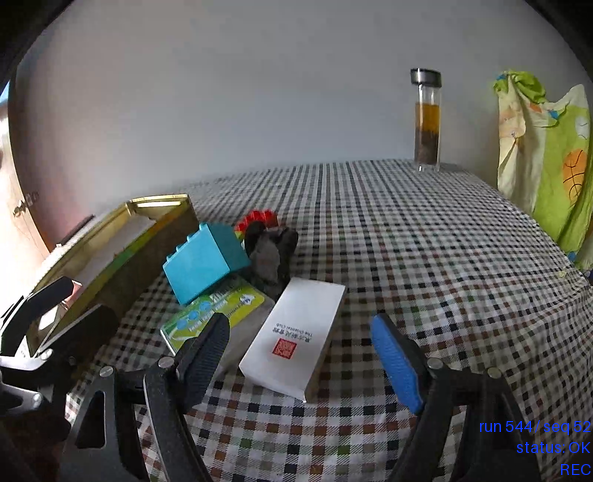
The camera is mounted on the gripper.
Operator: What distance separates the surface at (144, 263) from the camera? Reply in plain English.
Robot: About 0.204 metres.
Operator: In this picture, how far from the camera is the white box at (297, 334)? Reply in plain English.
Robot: It's roughly 0.125 metres from the lens.
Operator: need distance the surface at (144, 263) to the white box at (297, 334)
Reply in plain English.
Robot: approx 0.187 metres
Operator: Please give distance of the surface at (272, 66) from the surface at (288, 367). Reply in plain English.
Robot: Roughly 0.496 metres in a straight line.
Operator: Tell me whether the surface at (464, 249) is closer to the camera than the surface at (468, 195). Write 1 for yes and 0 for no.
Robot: 1
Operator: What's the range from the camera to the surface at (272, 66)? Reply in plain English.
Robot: Depth: 0.337 metres.
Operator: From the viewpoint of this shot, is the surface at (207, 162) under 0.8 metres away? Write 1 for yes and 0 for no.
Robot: 1
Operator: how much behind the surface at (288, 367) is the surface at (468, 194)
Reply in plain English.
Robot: My estimate is 0.192 metres.
